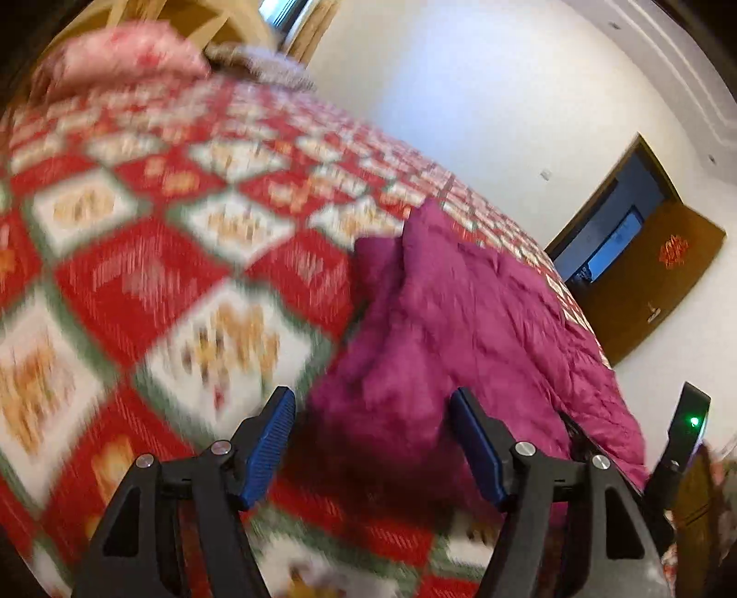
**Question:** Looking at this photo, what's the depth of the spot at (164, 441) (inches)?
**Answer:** Somewhere near 3.1 inches.

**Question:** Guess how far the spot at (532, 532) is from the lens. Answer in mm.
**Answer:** 43 millimeters.

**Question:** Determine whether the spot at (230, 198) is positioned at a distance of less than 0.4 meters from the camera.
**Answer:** yep

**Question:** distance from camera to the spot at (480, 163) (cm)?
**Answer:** Looks like 186.4 centimeters.

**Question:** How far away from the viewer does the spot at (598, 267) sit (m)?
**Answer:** The spot at (598, 267) sits about 3.266 meters away.

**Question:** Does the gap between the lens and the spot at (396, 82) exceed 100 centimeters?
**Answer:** yep

